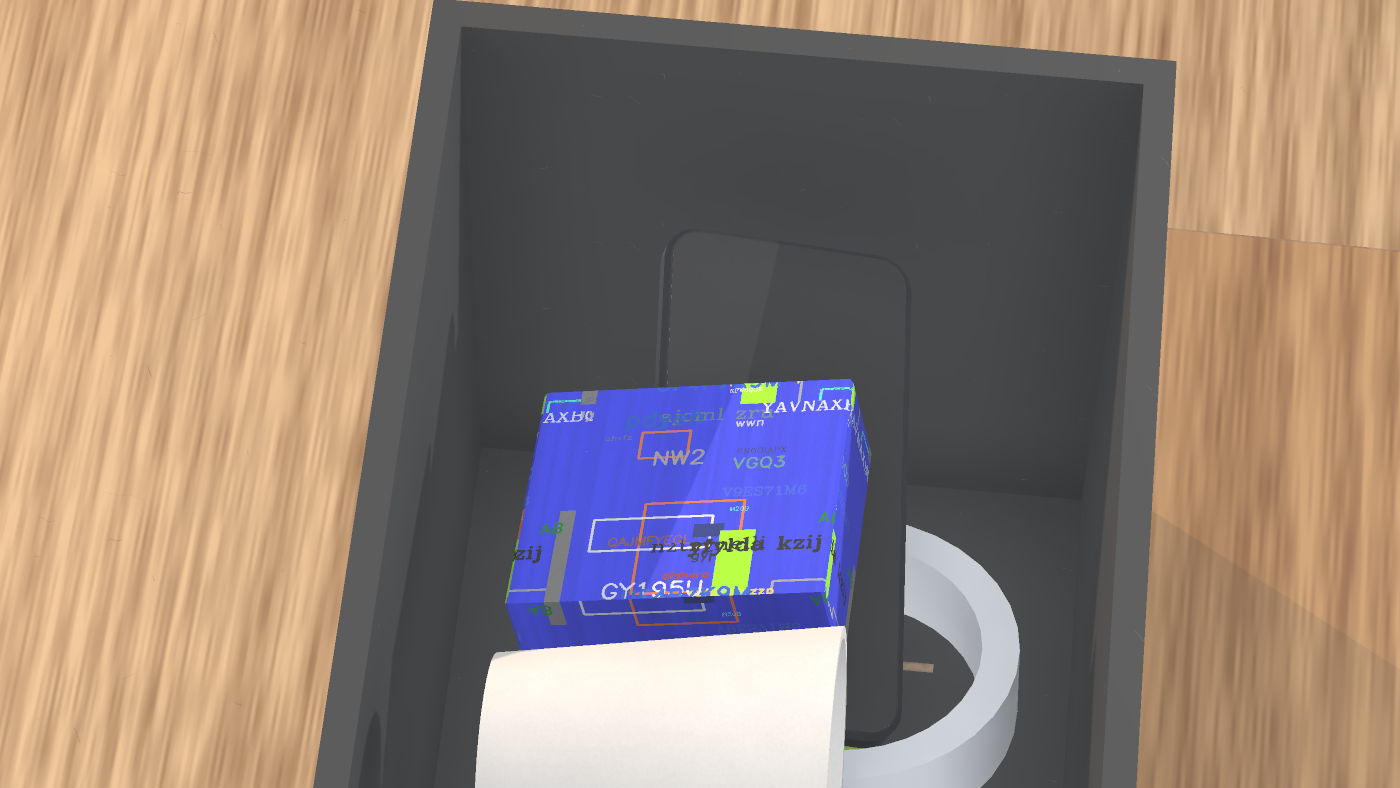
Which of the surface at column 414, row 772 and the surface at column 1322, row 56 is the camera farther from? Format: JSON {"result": "surface at column 1322, row 56"}
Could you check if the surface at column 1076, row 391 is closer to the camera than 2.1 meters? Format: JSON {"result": true}
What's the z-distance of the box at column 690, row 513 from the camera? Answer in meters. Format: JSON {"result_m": 1.31}
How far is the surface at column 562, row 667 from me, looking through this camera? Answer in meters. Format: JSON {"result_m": 1.26}
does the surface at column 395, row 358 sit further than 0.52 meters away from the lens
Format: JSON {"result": true}
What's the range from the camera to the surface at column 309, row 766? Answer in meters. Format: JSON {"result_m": 2.42}
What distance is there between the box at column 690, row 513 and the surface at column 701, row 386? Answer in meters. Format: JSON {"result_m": 0.05}
